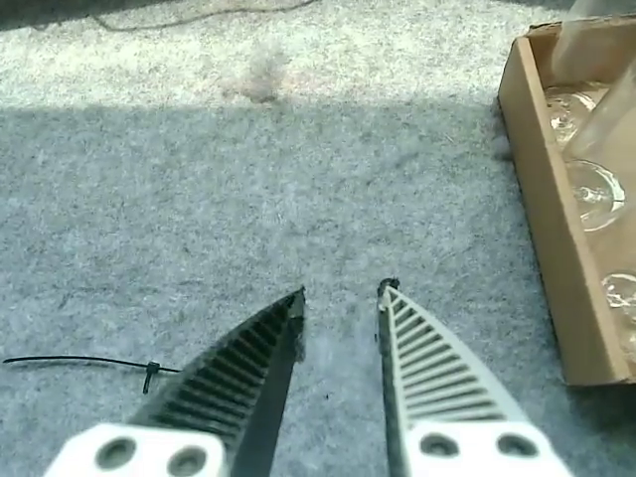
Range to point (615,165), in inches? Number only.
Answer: 8.5
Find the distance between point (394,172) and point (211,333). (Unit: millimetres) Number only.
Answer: 121
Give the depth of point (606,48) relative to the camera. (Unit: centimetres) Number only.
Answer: 21.3
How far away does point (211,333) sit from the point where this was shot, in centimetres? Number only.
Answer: 21.4
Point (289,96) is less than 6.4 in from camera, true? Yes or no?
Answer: no
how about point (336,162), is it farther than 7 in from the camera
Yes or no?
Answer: yes
